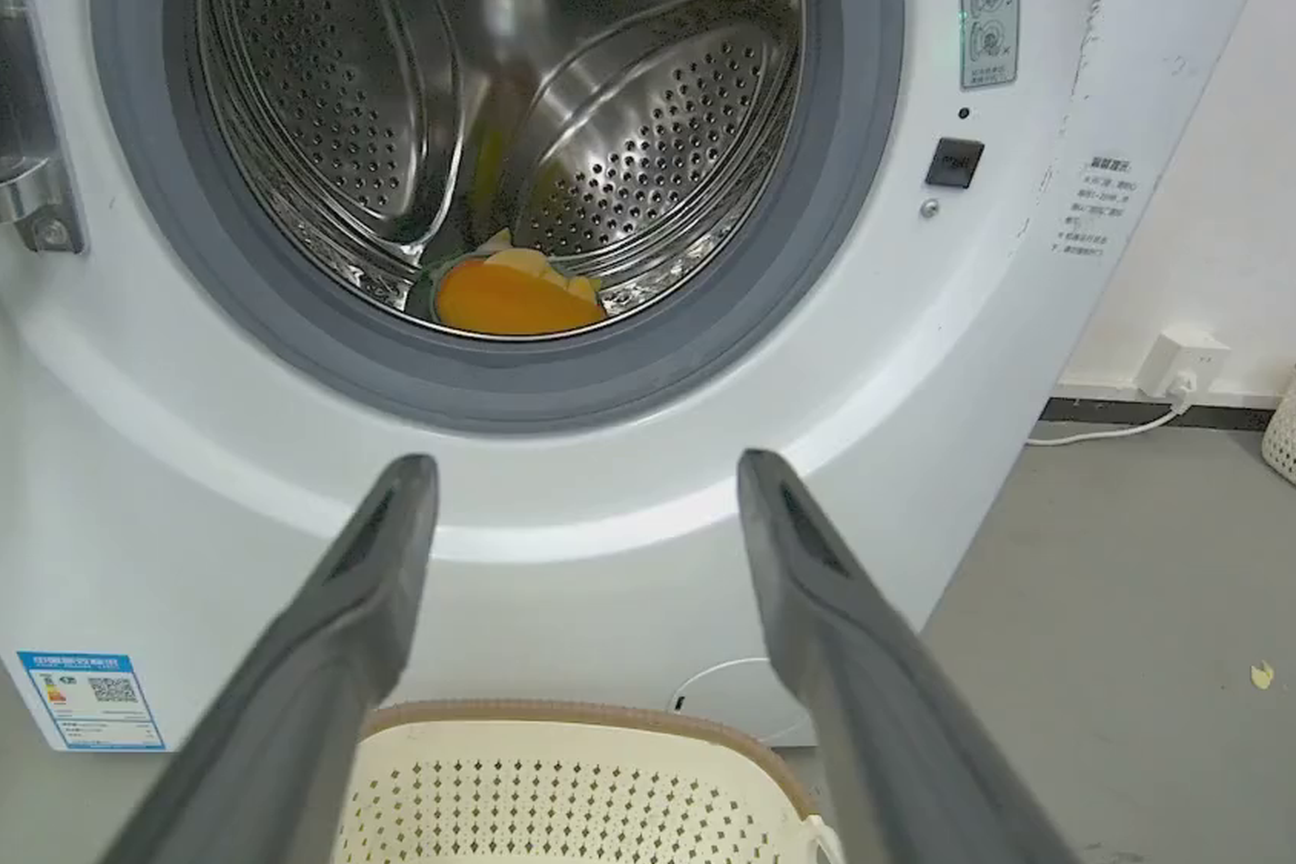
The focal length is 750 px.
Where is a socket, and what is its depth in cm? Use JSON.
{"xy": [1189, 353], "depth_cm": 103.5}
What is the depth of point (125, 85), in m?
0.303
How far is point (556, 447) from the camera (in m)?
0.426
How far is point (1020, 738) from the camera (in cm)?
65.9
